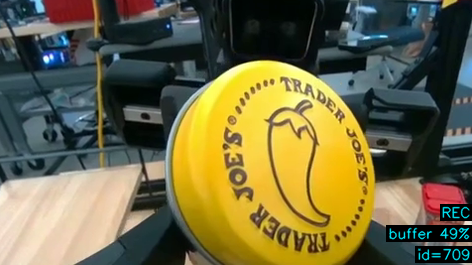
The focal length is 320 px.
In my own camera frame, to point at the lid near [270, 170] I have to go up.
